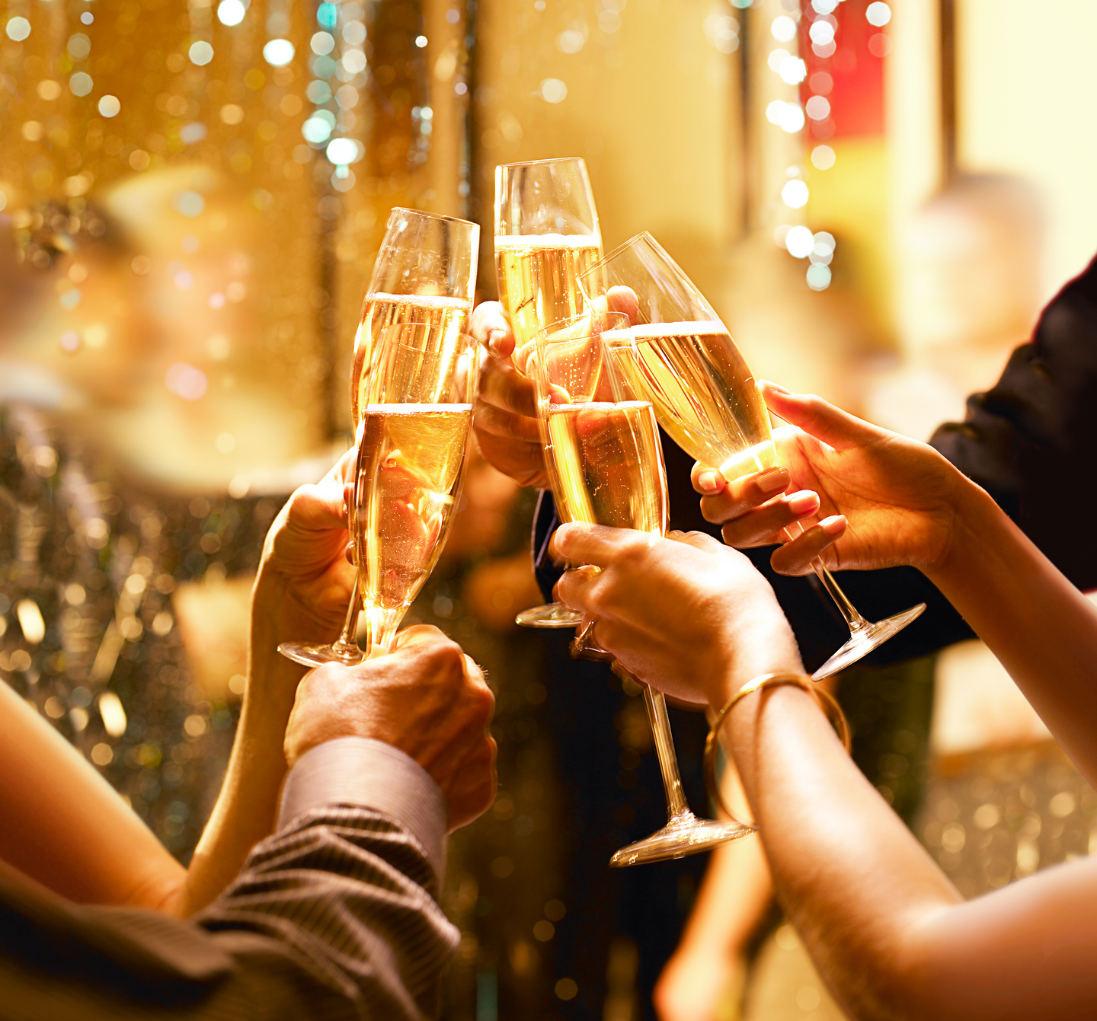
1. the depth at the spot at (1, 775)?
26.4 inches
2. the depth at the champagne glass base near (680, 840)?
24.0 inches
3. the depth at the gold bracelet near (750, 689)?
20.9 inches
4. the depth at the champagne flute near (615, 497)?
24.1 inches
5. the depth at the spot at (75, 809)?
27.1 inches
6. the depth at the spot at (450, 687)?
23.2 inches
